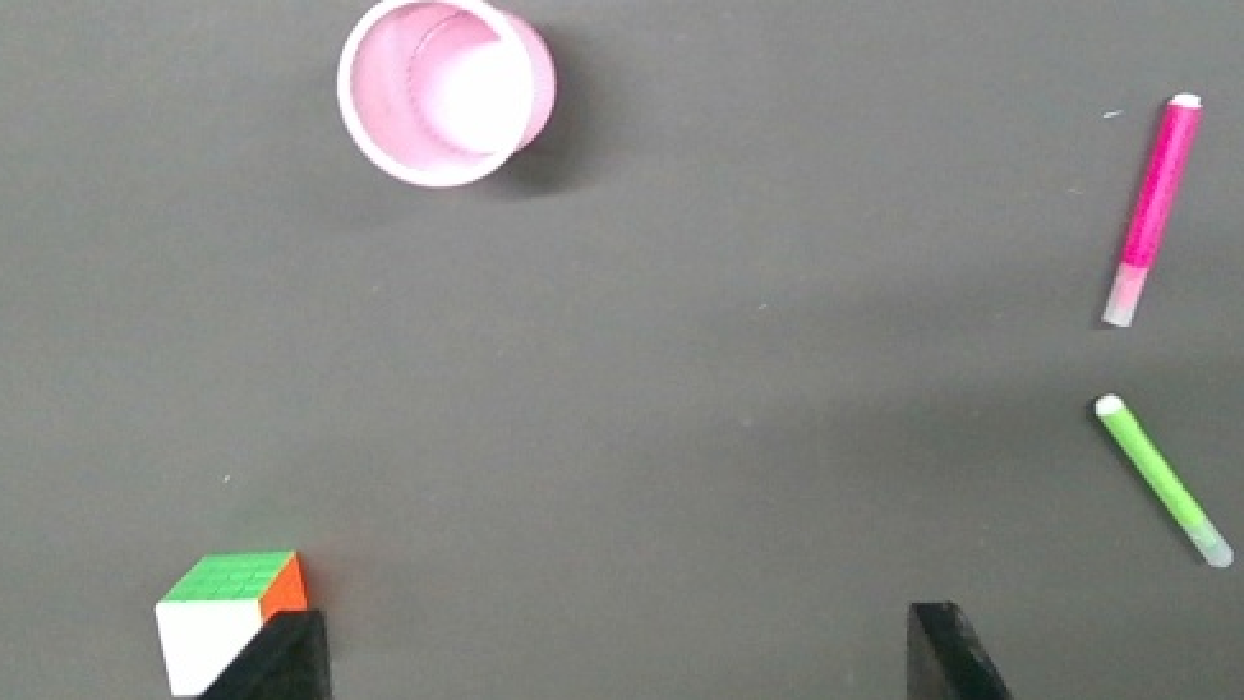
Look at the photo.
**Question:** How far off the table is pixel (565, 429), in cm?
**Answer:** 0.0 cm.

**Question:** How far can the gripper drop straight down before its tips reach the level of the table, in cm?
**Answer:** 41.6 cm.

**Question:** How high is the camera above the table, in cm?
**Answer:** 56.1 cm.

